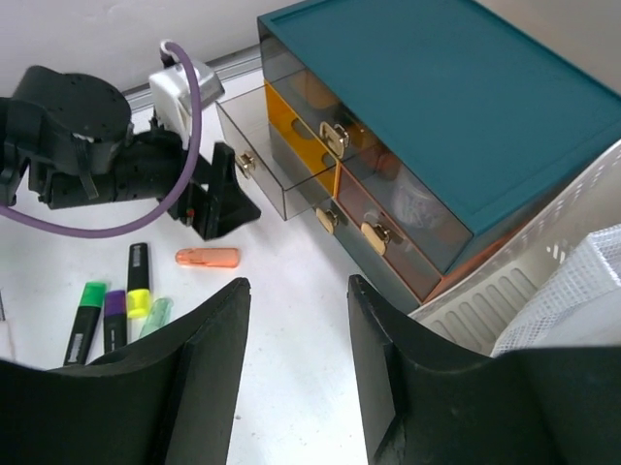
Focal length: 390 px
Operator: Find the distance between the teal box @ (437, 87) and the cap @ (207, 258).
(a) 14 inches (b) 9 inches
Robot: a
Operator: Can you tell how far the spot at (217, 256) is from the camera?
(a) 12 inches (b) 20 inches
Robot: b
Operator: does the cap @ (207, 258) sit further than 9 inches away from the lens
(a) Yes (b) No
Robot: a
Operator: What's the camera's distance to the teal box @ (437, 87)?
(a) 14 inches (b) 28 inches (c) 7 inches
Robot: a
Operator: What's the range from the camera to the spot at (51, 296)?
(a) 3 inches (b) 19 inches (c) 6 inches (d) 10 inches
Robot: b
